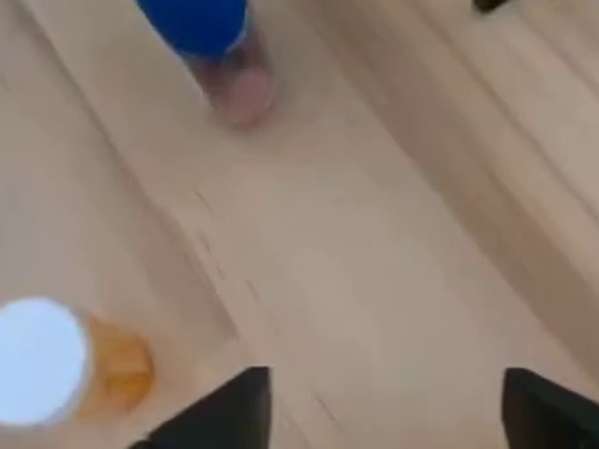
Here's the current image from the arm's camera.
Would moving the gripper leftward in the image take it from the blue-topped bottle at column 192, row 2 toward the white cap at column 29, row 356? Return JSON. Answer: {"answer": "yes"}
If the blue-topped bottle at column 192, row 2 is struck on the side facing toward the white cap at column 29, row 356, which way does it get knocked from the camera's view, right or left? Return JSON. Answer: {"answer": "right"}
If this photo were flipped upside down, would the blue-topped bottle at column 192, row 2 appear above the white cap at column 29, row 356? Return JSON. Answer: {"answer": "no"}
